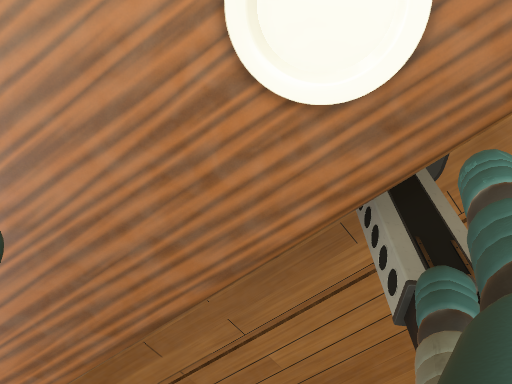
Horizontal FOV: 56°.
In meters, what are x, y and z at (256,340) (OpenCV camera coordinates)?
(0.002, 0.701, 2.274)

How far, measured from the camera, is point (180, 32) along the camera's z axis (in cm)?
57.8

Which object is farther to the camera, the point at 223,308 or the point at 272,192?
the point at 223,308

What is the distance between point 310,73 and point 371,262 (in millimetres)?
1572

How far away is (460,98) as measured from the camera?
0.622 metres

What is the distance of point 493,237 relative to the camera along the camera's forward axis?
88 millimetres

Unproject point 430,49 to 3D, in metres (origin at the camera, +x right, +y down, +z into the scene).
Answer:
(0.214, -0.175, 0.590)

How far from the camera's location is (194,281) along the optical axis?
2.534ft

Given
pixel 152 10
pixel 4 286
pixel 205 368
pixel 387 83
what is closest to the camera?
pixel 152 10

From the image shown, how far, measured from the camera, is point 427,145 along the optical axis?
655mm

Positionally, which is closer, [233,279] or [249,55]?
[249,55]

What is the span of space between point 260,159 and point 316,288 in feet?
5.075

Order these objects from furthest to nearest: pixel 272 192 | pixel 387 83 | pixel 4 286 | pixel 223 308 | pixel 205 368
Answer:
pixel 205 368 → pixel 223 308 → pixel 4 286 → pixel 272 192 → pixel 387 83

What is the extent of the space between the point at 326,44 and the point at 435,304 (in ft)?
1.649

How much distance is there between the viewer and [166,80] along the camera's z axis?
0.608m

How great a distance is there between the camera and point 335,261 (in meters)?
2.041

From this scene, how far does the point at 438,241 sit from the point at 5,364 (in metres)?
0.905

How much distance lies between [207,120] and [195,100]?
0.031m

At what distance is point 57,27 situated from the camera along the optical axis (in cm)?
57.5

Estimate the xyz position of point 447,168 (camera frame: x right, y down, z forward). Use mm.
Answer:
(724, -89, 1821)

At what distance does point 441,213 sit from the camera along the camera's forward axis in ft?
3.897

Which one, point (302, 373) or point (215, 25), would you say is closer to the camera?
point (215, 25)

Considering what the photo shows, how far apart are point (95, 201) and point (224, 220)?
0.188 metres
